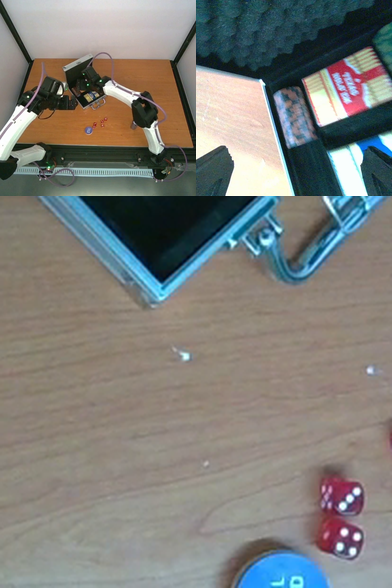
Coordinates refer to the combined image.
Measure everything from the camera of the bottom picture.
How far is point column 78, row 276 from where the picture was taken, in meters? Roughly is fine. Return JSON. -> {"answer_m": 0.33}
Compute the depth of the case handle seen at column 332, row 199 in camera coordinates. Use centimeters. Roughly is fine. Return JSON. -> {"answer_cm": 34}
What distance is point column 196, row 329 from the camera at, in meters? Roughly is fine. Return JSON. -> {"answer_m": 0.34}
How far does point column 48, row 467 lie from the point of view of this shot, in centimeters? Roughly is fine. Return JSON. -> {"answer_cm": 32}
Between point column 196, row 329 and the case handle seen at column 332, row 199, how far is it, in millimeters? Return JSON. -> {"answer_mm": 88}
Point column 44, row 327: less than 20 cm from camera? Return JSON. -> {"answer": false}
